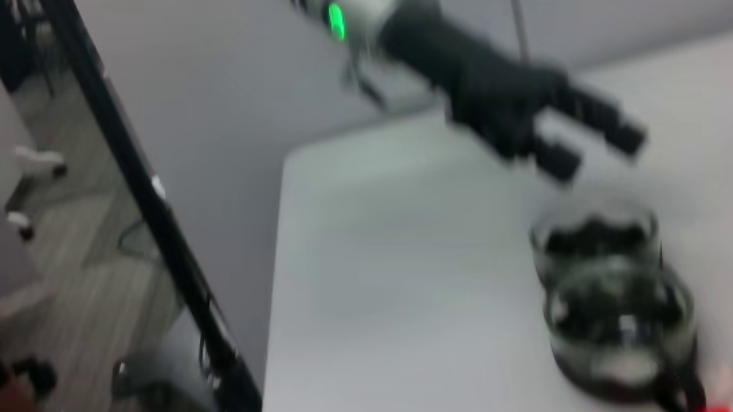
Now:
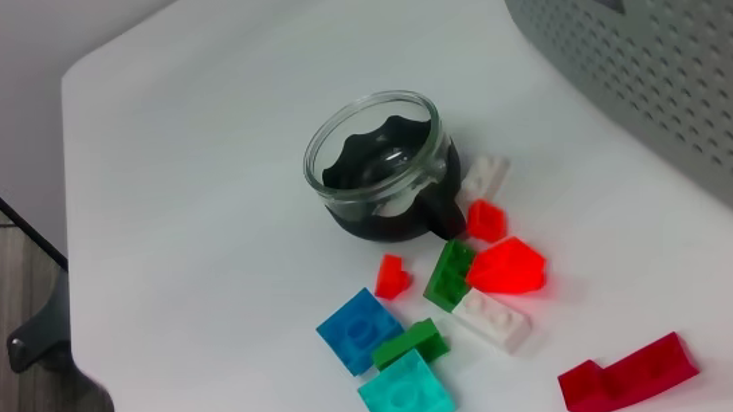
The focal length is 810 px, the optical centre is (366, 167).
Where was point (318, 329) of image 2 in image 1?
out of view
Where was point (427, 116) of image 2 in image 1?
[680, 304]
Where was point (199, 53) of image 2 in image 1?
[424, 168]
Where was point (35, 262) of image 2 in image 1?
[157, 298]
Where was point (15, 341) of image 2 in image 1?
[121, 368]
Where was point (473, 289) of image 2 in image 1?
out of view
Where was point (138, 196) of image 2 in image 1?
[348, 287]
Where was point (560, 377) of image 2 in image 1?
out of view
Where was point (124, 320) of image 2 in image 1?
[320, 403]
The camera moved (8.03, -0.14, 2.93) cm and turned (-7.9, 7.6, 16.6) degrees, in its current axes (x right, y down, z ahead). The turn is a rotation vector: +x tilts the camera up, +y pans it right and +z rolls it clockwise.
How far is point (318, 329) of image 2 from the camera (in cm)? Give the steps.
Match in image 1: out of view, so can't triangulate
Depth by eye ~ 38.9 cm
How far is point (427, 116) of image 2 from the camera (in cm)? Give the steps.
Match in image 1: (680, 304)
Lens distortion: small
Without the rotation = (680, 304) rotated by (7.9, -7.6, -16.6) degrees = (570, 114)
Shift in x = 570 - 427 = 143 px
Pixels from centre = 570 - 366 = 204 px
Depth = (focal length * move right - pixels from centre * move ahead) / shift = (810 * 8.03 - 204 * 2.93) / 143 = (6504.3 - 597.72) / 143 = 5906.58 / 143 = 41.3 cm
